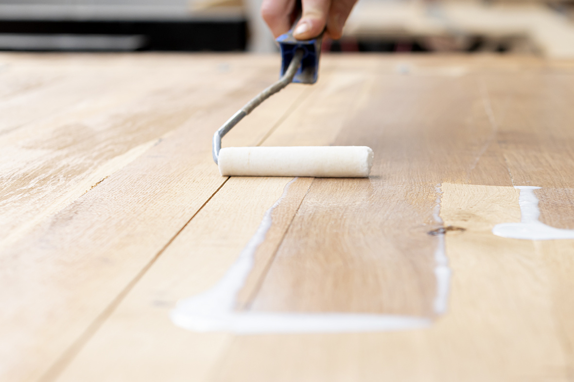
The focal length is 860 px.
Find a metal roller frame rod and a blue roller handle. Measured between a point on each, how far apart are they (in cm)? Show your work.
Metal roller frame rod: pixel (257, 101), depth ≈ 65.5 cm
Blue roller handle: pixel (307, 59), depth ≈ 69.3 cm
Difference across the image ≈ 5.5 cm
Depth difference = 69.3 − 65.5 = 3.8 cm
Distance = √(difference across the image² + depth difference²) = √(5.5² + 3.8²) = 6.7 cm
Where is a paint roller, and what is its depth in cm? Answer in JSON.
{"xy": [291, 155], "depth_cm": 57.0}
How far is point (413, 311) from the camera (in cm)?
41.4
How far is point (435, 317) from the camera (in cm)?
41.0
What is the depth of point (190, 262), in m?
0.455
